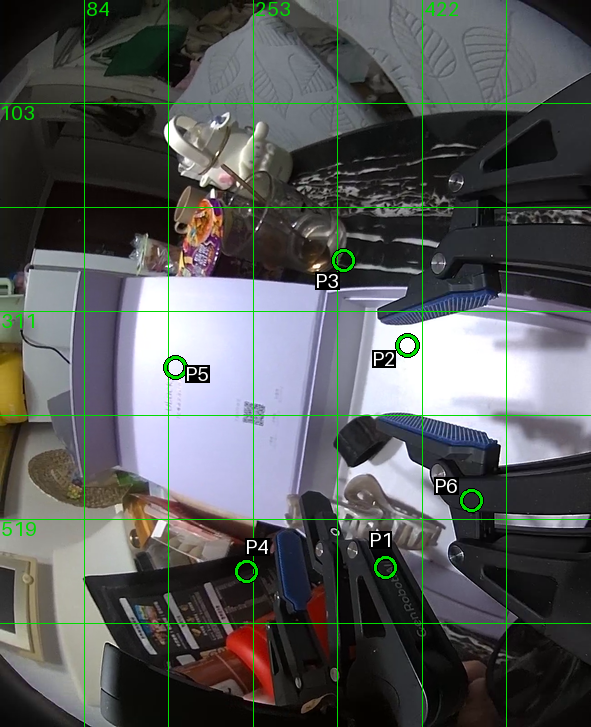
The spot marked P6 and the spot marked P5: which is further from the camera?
the spot marked P5
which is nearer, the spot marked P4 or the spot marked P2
the spot marked P2
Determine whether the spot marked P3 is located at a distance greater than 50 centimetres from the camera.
no
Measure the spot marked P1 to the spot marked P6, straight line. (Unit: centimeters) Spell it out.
four centimetres
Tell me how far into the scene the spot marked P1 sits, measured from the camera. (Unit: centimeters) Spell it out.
eight centimetres
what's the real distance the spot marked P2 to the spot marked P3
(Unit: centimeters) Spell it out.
twelve centimetres
